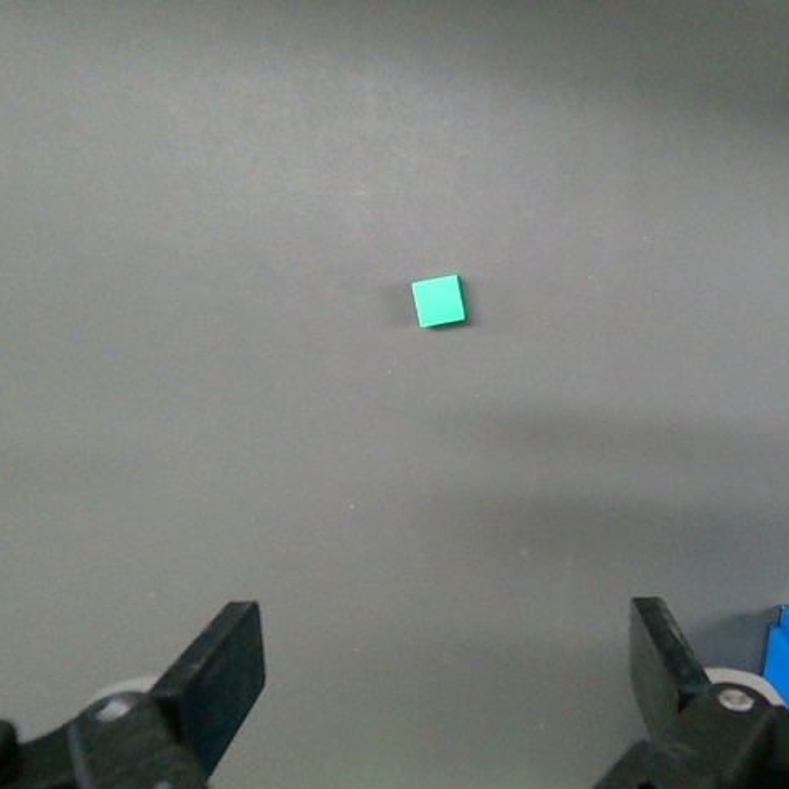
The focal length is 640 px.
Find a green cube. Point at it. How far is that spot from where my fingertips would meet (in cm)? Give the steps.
Where the fingertips would meet: at (448, 642), depth: about 16.4 cm
Green cube: at (438, 296), depth: about 51.1 cm
Ahead = object depth - fingertip depth = 51.1 - 16.4 = 34.7 cm
Right of the fingertips: about -3.0 cm
Down from the fingertips: about -14.6 cm
Distance = sqrt(ahead^2 + right^2 + down^2) = sqrt(34.7^2 + (-3.0)^2 + (-14.6)^2) = 37.8 cm
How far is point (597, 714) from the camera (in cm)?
61.1
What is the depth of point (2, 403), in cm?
54.0
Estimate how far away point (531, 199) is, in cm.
51.4
